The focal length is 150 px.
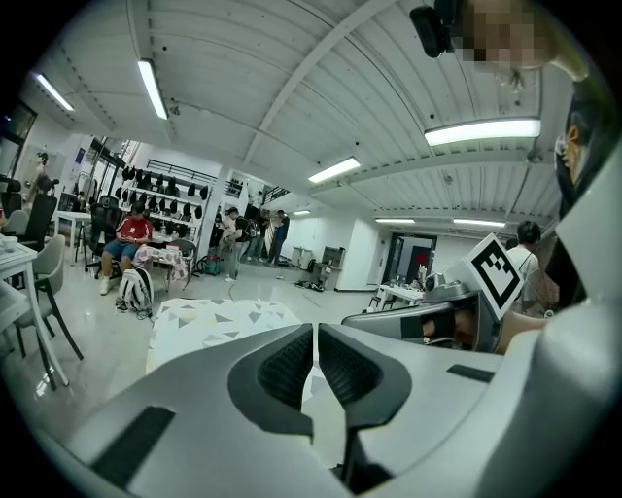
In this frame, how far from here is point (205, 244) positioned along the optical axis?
2.936 metres

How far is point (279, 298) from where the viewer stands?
2.764 m

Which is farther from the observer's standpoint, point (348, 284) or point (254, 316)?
point (348, 284)

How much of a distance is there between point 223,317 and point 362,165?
3023 mm

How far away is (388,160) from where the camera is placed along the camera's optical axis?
6.933ft

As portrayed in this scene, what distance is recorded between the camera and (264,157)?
9.364 ft

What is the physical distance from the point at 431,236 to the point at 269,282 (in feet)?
16.767

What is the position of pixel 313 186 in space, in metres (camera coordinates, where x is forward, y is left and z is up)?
(3.928, 0.010, 1.823)

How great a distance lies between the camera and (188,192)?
7.233 ft

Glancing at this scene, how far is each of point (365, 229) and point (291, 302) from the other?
3.120 m

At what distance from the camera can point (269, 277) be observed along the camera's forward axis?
395.9 centimetres

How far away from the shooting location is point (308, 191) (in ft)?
13.553

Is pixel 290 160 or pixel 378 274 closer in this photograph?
pixel 290 160

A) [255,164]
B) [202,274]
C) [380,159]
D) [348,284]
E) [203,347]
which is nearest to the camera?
[203,347]

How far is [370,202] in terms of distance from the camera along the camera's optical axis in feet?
12.827

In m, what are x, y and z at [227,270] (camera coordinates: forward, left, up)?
(3.065, 1.960, -0.453)

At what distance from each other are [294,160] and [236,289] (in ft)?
9.449

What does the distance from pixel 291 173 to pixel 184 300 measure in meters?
3.627

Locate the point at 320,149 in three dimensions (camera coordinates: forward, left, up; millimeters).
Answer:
(2311, -114, 1814)

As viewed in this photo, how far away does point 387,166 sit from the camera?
225.1 centimetres

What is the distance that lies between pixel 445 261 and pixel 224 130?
6.571 metres

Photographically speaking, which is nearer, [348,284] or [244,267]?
[244,267]

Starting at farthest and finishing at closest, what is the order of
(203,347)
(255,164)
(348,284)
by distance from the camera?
1. (348,284)
2. (255,164)
3. (203,347)
